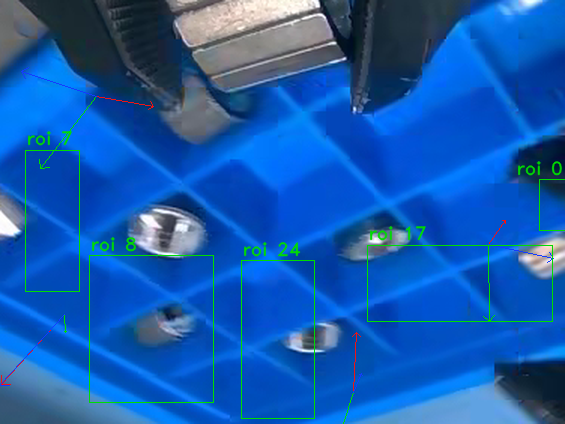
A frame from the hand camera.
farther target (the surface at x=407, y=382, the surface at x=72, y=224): the surface at x=407, y=382
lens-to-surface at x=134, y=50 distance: 0.079 m
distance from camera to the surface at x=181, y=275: 0.268 m
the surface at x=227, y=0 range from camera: 0.083 m
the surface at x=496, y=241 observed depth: 0.232 m
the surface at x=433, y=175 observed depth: 0.207 m
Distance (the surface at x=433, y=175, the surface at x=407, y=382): 0.126 m
